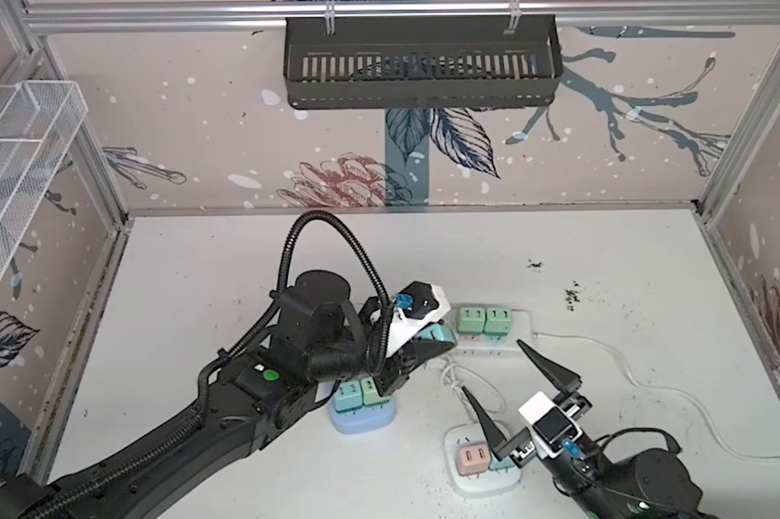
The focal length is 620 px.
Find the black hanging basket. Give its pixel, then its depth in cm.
(387, 61), 107.1 cm
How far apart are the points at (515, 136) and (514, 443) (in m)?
0.681
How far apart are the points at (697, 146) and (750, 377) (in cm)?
43.8
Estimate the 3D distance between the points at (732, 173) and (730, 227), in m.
0.118
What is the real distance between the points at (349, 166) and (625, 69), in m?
0.519
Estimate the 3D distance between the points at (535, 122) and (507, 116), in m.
0.054
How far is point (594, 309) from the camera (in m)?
1.081
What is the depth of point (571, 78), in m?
1.068
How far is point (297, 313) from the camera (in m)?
0.600
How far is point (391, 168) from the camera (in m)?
1.210
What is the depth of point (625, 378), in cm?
97.6
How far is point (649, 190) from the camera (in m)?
1.242
